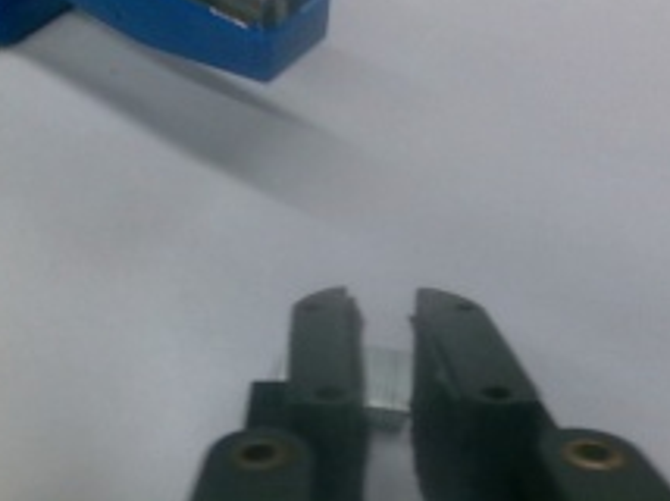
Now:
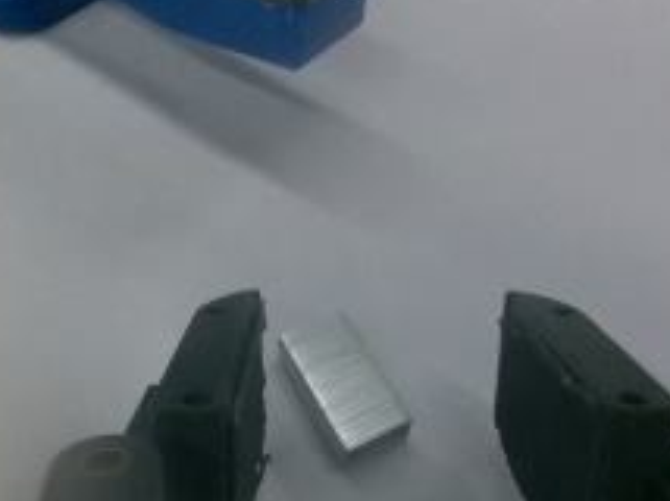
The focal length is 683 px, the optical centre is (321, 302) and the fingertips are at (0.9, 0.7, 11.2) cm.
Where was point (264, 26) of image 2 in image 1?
[236, 43]
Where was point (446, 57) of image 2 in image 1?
[402, 64]
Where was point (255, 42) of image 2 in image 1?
[227, 57]
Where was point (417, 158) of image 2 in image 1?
[380, 161]
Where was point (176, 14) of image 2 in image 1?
[151, 31]
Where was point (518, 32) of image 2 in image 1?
[468, 39]
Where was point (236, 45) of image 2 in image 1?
[209, 60]
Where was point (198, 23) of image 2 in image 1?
[173, 40]
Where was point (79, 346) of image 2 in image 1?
[80, 350]
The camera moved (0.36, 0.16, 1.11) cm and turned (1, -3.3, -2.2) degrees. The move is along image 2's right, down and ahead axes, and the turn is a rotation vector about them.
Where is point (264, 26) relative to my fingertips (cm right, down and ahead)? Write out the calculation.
Match in image 1: (236, 43)
Lens distortion: small
Corrected for the turn = (236, 43) rotated by (-1, 3.3, 2.2) degrees = (286, 56)
Parallax in y = 56 − 26 = 30 px
Pixels from centre = 56 − 302 = -246 px
Depth = (focal length × move down − pixels from centre × move ahead) / parallax = (683 × 0.16 − (-246) × 1.11) / 30 = (109.28 − (-273.06)) / 30 = 382.34 / 30 = 12.7 cm
Right of the camera = (x − centre x) × depth / focal length = (264 − 321) × 12.7 / 683 = -1.1 cm
Down from the camera = (y − centre y) × depth / focal length = (26 − 302) × 12.7 / 683 = -5.1 cm
Offset = (right, down, depth) − fingertips = (-1.1, -5.1, 12.7) − (0.9, 0.7, 11.2) = (-2.0, -5.8, 1.5) cm
Between the fingers? no
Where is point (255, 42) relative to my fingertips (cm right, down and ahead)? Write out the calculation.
Match in image 1: (227, 57)
Lens distortion: small
Corrected for the turn = (227, 57) rotated by (-1, 3.3, 2.2) degrees = (276, 69)
Parallax in y = 69 − 42 = 27 px
Pixels from centre = 69 − 302 = -233 px
Depth = (focal length × move down − pixels from centre × move ahead) / parallax = (683 × 0.16 − (-233) × 1.11) / 27 = (109.28 − (-258.63)) / 27 = 367.91 / 27 = 13.6 cm
Right of the camera = (x − centre x) × depth / focal length = (255 − 321) × 13.6 / 683 = -1.3 cm
Down from the camera = (y − centre y) × depth / focal length = (42 − 302) × 13.6 / 683 = -5.2 cm
Offset = (right, down, depth) − fingertips = (-1.3, -5.2, 13.6) − (0.9, 0.7, 11.2) = (-2.2, -5.9, 2.4) cm
Between the fingers? no
